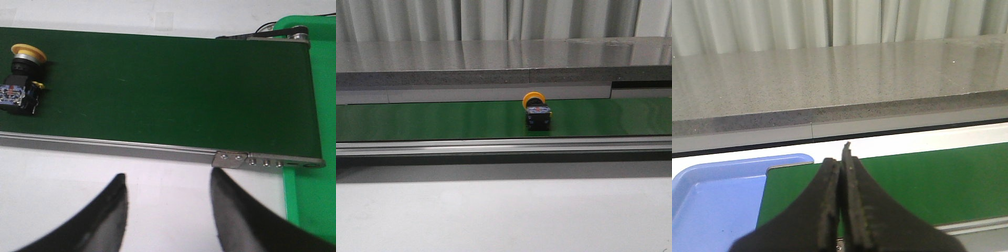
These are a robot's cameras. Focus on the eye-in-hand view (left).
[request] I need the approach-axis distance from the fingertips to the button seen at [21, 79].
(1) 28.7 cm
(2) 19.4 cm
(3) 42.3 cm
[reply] (2)
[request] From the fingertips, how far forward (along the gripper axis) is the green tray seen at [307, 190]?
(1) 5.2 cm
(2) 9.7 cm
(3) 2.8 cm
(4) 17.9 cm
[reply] (4)
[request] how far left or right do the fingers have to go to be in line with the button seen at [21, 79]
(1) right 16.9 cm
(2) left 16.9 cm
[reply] (2)
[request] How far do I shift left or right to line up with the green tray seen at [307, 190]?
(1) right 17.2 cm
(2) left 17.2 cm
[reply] (1)
